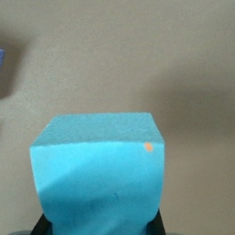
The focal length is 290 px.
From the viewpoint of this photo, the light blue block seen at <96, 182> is 125 millimeters away.
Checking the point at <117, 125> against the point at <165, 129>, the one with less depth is the point at <117, 125>.
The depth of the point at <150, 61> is 261 millimeters.
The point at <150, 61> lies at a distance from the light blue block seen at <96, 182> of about 162 millimeters.
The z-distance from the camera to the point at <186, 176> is 281 millimeters.
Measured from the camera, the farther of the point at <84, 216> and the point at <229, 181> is the point at <229, 181>.
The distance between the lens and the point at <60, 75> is 277 millimeters.
